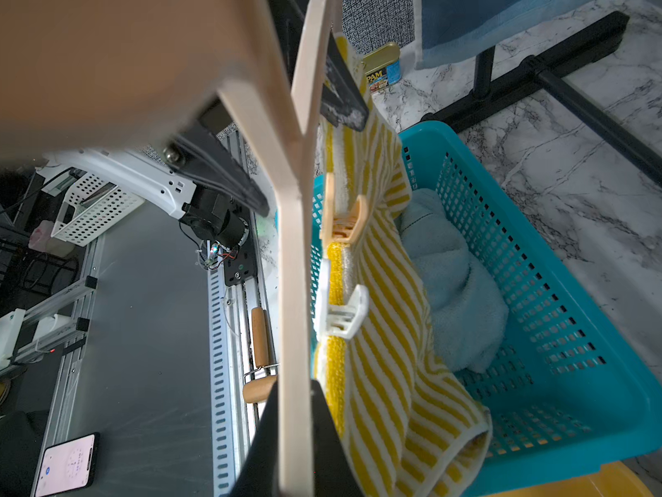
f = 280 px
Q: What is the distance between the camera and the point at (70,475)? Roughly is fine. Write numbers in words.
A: four hundred sixty-nine millimetres
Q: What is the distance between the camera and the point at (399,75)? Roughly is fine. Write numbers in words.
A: five hundred seventy-five millimetres
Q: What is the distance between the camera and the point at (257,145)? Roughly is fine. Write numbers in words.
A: sixty-eight millimetres
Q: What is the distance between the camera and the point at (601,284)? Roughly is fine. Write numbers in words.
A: three hundred fifty-nine millimetres
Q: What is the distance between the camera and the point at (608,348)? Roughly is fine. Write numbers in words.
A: two hundred fifty-three millimetres
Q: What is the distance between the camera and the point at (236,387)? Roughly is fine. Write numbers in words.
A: four hundred forty-six millimetres
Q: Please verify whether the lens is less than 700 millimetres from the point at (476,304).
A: yep
